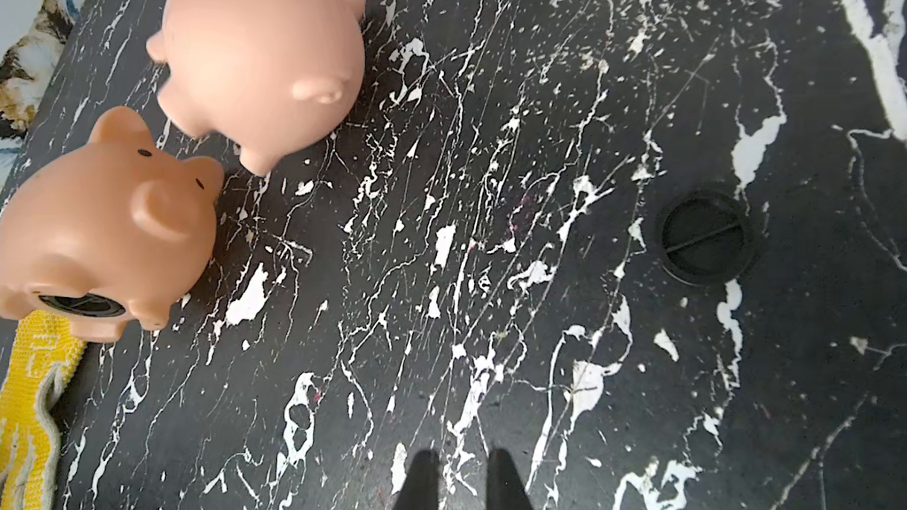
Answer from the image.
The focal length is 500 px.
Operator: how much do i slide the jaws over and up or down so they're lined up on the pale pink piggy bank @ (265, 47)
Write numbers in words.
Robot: one hundred millimetres left, thirty-six millimetres up
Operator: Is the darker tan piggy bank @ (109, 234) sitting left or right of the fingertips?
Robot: left
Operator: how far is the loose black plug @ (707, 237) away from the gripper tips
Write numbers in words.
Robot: one hundred forty-one millimetres
